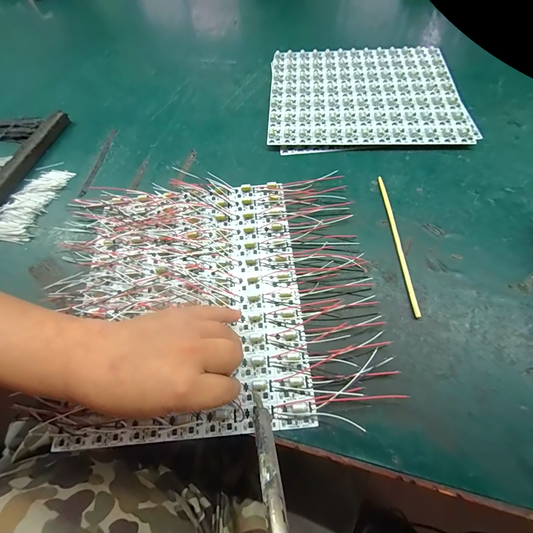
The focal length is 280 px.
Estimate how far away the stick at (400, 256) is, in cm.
33.5
